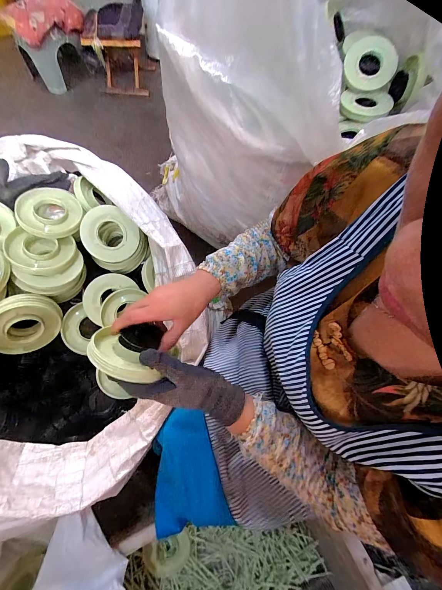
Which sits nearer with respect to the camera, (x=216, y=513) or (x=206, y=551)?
(x=216, y=513)

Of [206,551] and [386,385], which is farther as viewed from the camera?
[206,551]

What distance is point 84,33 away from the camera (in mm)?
1499

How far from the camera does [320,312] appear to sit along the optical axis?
0.280 meters

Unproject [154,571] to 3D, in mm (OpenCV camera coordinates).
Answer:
(-188, 776, 684)

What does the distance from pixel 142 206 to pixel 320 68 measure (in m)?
0.407

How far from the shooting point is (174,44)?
0.513m

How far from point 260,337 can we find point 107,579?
0.569 m

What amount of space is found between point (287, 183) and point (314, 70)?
172 mm

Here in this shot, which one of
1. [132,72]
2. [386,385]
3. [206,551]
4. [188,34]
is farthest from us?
[132,72]

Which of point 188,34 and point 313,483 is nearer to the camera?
point 313,483

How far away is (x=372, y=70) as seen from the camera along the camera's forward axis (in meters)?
0.638

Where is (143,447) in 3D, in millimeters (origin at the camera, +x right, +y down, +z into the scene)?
(-141, 277, 443)

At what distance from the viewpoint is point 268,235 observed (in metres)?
0.426

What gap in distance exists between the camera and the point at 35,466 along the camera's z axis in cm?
44.0

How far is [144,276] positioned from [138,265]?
57 mm

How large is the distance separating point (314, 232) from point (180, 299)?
0.204m

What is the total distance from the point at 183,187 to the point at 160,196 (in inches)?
14.42

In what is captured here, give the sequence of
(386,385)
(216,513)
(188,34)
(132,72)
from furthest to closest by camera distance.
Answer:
(132,72)
(188,34)
(216,513)
(386,385)

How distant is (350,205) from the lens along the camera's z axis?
0.248 metres

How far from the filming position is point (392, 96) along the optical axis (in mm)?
639

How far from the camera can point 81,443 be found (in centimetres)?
50.0

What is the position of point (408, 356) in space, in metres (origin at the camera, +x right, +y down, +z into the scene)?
(0.170, 0.056, 0.221)
